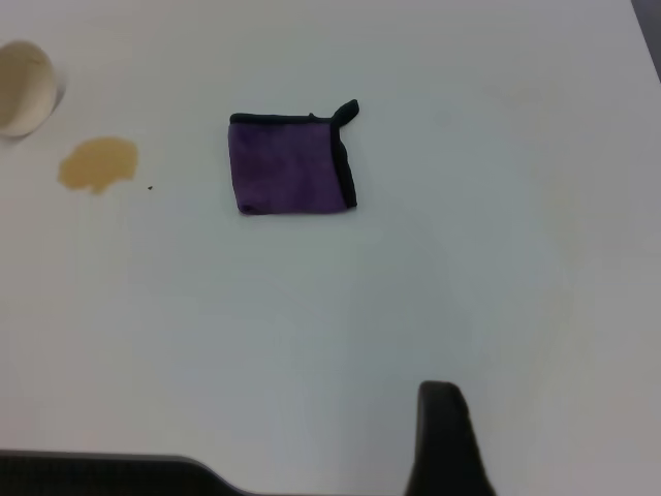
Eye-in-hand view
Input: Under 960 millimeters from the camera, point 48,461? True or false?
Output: True
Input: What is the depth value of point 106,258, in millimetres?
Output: 552 millimeters
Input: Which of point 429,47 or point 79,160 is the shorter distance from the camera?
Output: Point 79,160
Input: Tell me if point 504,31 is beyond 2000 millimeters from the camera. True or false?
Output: False
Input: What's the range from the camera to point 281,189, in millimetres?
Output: 583 millimeters
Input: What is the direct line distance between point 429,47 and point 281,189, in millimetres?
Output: 261 millimeters
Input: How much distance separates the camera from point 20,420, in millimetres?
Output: 476 millimeters
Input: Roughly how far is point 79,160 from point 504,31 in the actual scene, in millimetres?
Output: 481 millimeters
